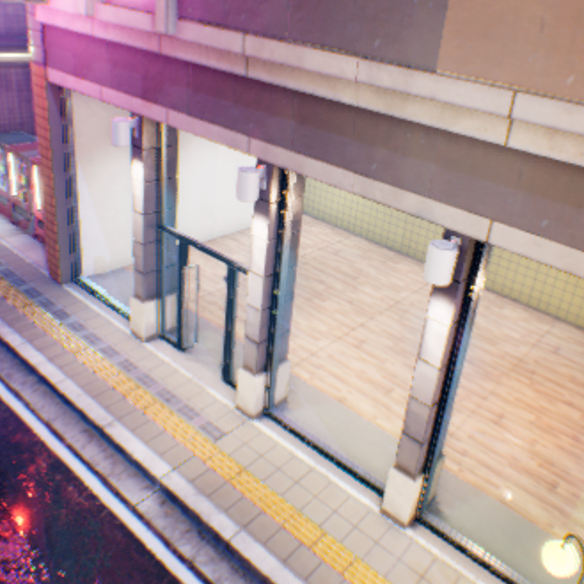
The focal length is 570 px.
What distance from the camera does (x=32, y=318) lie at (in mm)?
11440

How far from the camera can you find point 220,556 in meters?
7.59

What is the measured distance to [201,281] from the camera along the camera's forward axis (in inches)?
521

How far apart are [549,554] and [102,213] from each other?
10580 mm

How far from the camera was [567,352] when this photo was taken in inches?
465

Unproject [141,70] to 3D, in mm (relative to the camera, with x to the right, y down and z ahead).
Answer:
(-2278, -3431, 8615)

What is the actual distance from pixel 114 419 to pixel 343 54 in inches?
255

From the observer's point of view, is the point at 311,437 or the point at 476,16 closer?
the point at 476,16

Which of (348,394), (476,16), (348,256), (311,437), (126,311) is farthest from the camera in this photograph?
(348,256)

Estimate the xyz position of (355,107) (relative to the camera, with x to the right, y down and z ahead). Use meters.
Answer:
(0.74, -2.11, 6.20)

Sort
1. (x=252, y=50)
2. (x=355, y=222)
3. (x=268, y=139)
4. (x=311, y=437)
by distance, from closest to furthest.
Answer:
1. (x=252, y=50)
2. (x=268, y=139)
3. (x=311, y=437)
4. (x=355, y=222)

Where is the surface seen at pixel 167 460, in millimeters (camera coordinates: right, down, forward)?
(-1715, 2335, 8613)

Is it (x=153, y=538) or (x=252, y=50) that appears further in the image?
(x=153, y=538)

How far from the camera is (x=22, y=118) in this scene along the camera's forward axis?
15.1 m

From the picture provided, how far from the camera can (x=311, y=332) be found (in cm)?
1175

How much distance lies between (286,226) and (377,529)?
4.23 metres

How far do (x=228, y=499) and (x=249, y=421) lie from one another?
1511 millimetres

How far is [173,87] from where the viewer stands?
27.0ft

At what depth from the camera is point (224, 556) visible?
7594 mm

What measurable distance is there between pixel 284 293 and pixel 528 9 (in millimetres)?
5369

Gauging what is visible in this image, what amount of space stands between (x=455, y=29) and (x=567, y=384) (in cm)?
822

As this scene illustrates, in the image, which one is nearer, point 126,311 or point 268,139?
point 268,139

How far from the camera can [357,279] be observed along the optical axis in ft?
45.7
